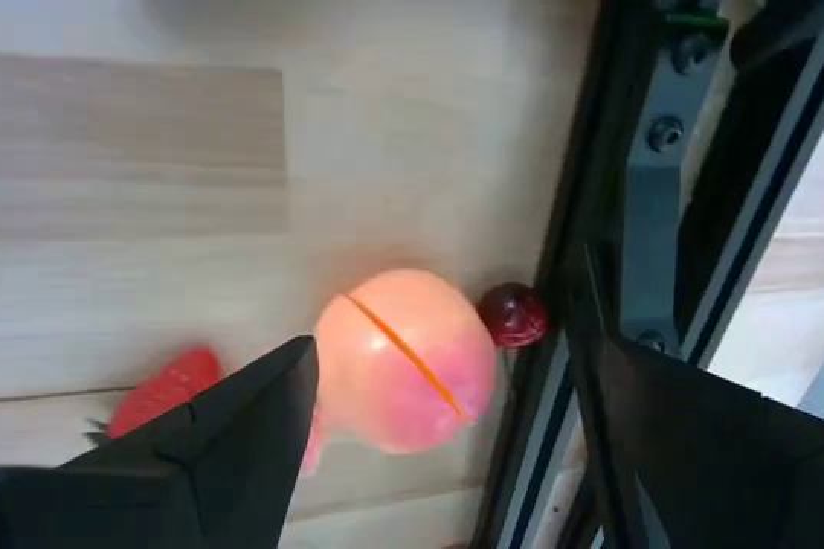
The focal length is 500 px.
> Dragging a cursor across the photo from the right edge to the left edge, which would it pass first, the pink peach or the strawberry at (170, 392)?
the pink peach
> Which of the two gets the larger horizontal pixel coordinate, the strawberry at (170, 392) or the dark red cherry at (513, 311)?
the dark red cherry
